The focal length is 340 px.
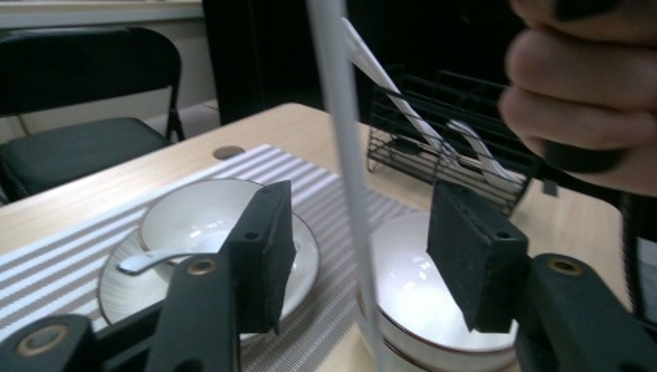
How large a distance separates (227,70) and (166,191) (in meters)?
1.136

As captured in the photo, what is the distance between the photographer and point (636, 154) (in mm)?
109

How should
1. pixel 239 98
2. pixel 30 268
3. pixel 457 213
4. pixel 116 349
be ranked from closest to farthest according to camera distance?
pixel 116 349, pixel 457 213, pixel 30 268, pixel 239 98

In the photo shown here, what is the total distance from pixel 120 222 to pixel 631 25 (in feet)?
1.402

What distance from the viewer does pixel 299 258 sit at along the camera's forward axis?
0.322 meters

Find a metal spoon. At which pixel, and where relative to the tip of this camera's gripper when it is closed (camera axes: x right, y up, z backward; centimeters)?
[146,261], offset (-12.5, -4.0, -9.7)

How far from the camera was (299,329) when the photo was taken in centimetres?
27.5

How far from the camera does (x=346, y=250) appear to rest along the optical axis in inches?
14.10

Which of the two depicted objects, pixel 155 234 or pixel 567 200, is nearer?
pixel 155 234

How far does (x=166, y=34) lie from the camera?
1528 millimetres

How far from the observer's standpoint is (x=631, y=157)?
111mm

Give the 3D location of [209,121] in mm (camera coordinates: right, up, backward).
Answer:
(-723, 390, -2036)

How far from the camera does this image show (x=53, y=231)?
35.1 cm

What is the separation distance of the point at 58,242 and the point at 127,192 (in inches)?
3.74

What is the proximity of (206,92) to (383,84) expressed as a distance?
167.1 centimetres

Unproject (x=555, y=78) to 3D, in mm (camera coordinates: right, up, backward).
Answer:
(71, 34, -105)

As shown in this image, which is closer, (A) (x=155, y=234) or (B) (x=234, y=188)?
(A) (x=155, y=234)

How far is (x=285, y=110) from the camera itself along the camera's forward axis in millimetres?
686
